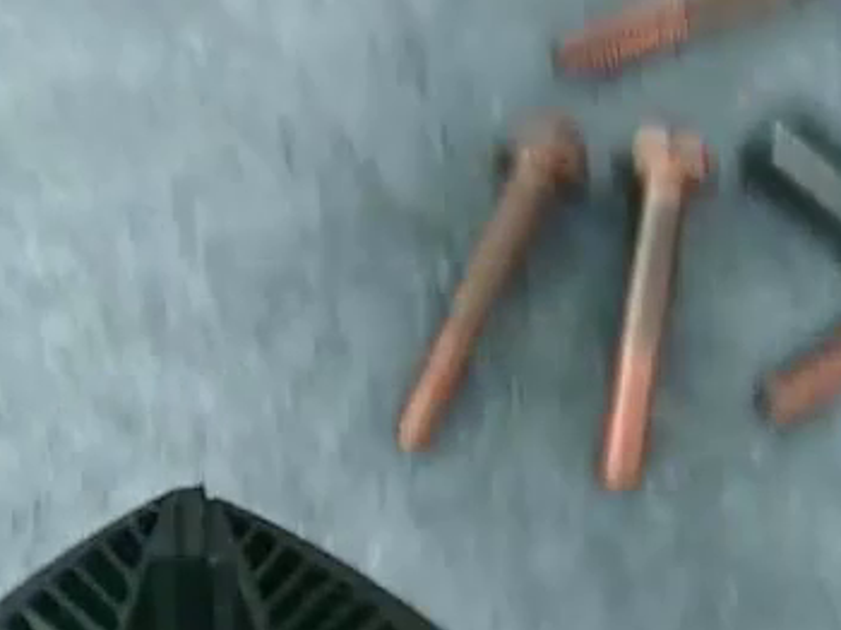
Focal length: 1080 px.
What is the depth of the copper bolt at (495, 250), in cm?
23.0
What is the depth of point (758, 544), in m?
0.220
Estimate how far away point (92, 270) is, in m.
0.240
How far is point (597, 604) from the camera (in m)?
0.222
